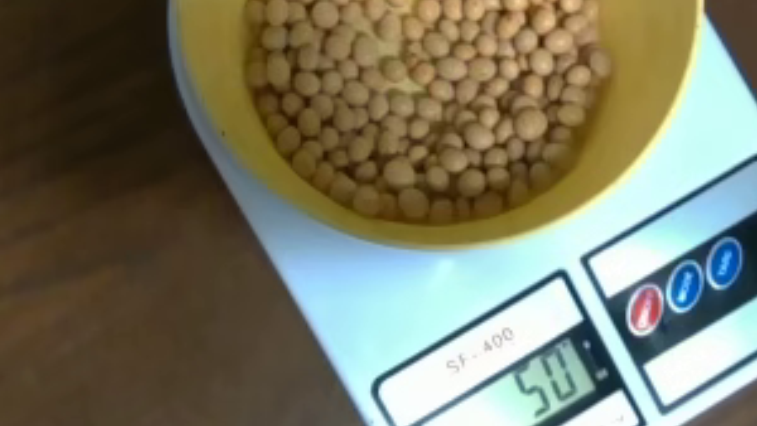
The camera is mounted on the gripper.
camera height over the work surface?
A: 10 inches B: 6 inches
A

